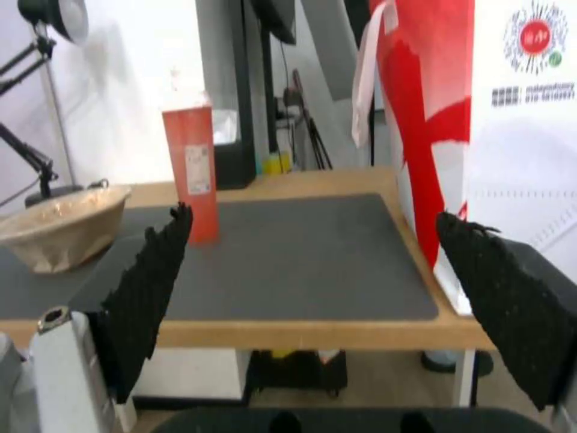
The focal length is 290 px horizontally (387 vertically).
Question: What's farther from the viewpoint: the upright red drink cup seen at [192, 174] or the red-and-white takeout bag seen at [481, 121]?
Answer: upright red drink cup

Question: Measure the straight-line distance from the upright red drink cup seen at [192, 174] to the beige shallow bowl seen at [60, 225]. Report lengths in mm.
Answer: 193

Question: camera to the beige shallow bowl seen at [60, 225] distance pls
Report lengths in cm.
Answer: 42.0

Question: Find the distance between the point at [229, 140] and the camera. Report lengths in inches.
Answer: 33.3

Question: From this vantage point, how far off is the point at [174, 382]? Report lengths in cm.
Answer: 119.4

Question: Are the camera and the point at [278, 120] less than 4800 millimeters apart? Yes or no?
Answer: yes

